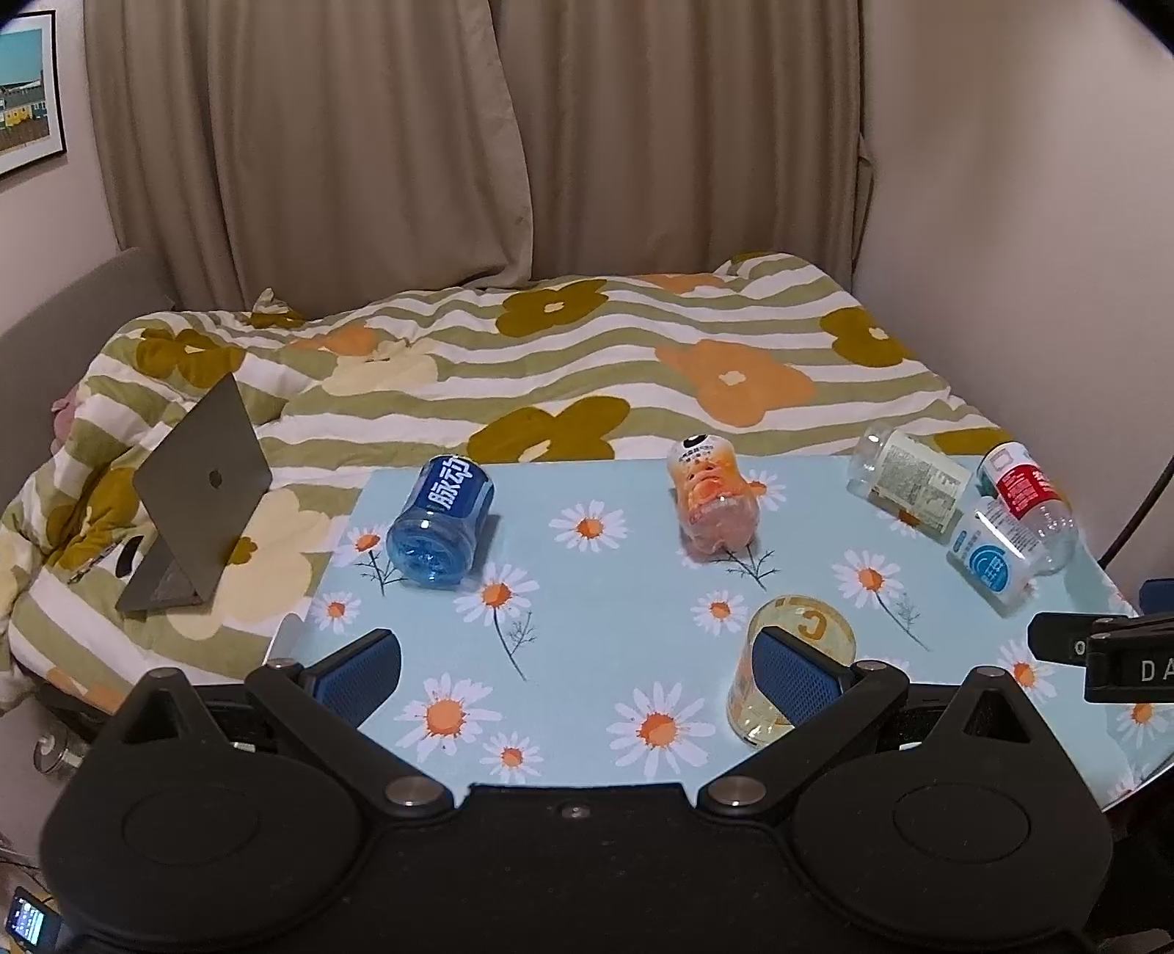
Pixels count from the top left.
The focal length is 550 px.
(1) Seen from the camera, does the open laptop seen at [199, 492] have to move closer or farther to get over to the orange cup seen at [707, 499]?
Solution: closer
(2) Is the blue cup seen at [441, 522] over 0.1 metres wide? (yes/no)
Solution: no
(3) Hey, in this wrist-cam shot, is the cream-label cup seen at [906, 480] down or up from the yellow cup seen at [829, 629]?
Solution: up
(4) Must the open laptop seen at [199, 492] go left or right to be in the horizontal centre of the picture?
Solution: right
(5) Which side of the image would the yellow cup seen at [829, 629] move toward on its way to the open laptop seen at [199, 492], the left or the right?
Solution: left
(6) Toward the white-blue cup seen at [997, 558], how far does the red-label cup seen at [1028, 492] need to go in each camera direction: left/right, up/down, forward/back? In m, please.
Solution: left by 0.081 metres, down by 0.054 metres and back by 0.037 metres
